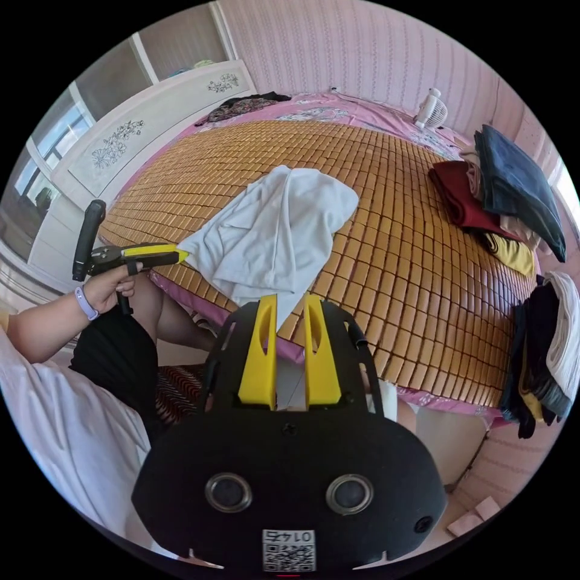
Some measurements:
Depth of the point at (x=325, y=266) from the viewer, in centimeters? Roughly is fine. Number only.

28

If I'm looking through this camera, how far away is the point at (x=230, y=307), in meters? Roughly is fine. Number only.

0.28

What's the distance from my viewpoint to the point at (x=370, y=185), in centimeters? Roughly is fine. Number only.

33

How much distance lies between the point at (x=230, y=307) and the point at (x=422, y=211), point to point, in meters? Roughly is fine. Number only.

0.47

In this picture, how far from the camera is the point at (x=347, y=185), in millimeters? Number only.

342

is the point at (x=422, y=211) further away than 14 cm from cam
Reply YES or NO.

YES

